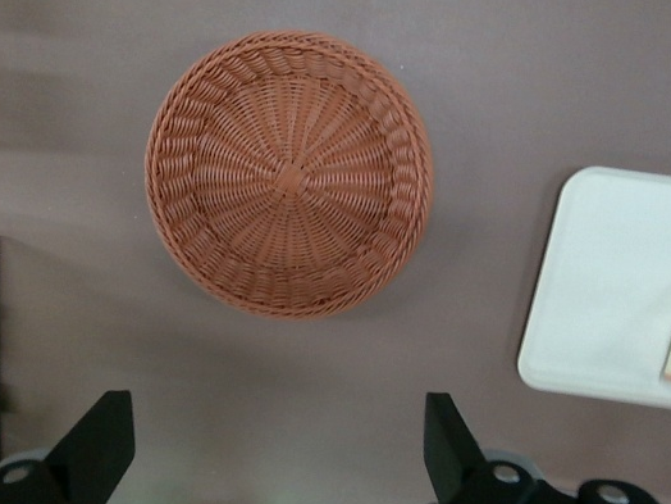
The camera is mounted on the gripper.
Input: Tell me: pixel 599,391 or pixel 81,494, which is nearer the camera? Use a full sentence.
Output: Looking at pixel 599,391 and pixel 81,494, what sits nearer the lens is pixel 81,494.
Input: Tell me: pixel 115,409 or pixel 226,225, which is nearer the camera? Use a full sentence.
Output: Looking at pixel 115,409 and pixel 226,225, what sits nearer the lens is pixel 115,409.
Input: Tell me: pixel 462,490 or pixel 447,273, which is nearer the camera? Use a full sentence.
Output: Looking at pixel 462,490 and pixel 447,273, what sits nearer the lens is pixel 462,490.
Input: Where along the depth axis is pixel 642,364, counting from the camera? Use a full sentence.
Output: The photo places pixel 642,364 at a depth of 60.4 cm.
